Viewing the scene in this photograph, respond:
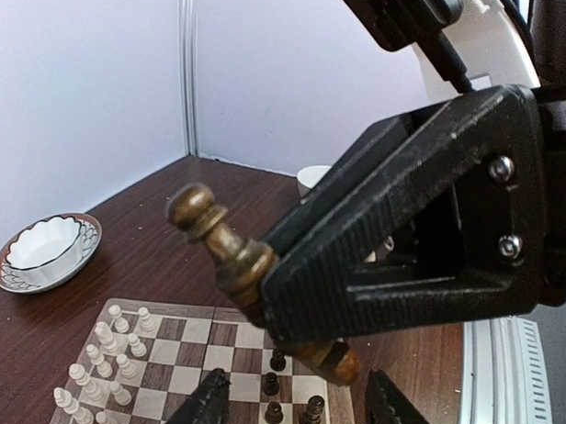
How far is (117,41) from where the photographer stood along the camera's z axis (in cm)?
54.5

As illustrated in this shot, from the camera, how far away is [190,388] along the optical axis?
24.9cm

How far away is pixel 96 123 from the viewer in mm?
567

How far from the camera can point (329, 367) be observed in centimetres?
6.7

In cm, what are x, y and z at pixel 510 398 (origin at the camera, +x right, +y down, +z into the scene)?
(25.6, 21.0, 23.8)

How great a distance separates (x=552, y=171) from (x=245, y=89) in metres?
0.76

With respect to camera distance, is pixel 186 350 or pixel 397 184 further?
pixel 186 350

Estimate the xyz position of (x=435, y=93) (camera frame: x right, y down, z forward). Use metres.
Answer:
(0.064, -0.051, 0.114)

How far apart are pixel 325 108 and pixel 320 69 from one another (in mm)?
93

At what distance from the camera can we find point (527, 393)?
0.781 feet

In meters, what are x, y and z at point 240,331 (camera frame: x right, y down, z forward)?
(-0.047, 0.128, 0.312)

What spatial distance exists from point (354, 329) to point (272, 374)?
0.713 feet

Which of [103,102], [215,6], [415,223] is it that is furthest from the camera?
[215,6]

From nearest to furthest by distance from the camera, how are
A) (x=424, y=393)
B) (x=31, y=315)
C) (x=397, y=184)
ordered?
(x=397, y=184), (x=424, y=393), (x=31, y=315)

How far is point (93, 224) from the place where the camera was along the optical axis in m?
0.47

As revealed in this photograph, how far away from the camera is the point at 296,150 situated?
0.76 metres

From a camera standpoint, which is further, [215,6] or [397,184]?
[215,6]

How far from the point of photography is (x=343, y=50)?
59.8 cm

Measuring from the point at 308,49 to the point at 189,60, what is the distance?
1.097ft

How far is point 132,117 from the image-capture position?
25.78 inches

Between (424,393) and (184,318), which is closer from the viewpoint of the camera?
(424,393)

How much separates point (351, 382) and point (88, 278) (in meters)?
0.46

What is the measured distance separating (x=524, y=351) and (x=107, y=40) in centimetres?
91.2
